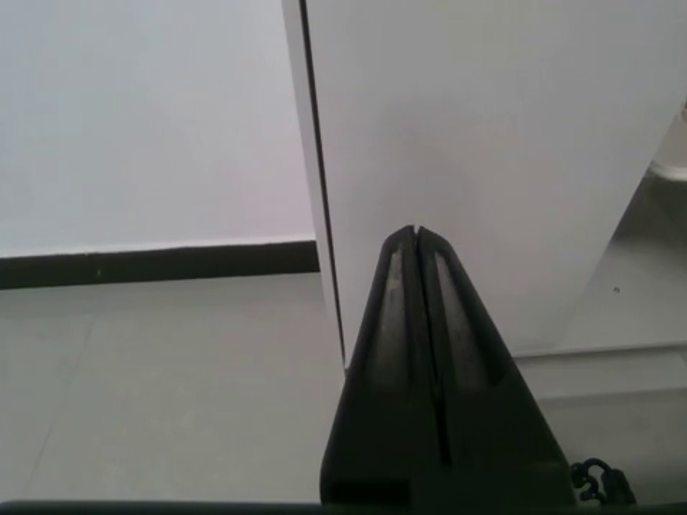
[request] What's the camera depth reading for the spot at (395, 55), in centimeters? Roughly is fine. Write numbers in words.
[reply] twenty-three centimetres
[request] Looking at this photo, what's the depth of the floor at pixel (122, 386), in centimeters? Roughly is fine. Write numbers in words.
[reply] sixty centimetres
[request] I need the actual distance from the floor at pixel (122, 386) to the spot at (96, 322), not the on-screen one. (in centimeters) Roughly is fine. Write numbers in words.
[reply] eleven centimetres
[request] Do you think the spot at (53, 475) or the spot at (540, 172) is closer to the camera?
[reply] the spot at (540, 172)
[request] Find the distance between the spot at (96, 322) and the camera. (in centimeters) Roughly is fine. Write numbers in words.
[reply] sixty-five centimetres
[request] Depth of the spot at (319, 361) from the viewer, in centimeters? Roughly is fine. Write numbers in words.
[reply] sixty centimetres
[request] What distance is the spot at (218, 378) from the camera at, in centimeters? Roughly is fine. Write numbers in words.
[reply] sixty centimetres
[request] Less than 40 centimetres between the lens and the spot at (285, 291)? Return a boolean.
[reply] false
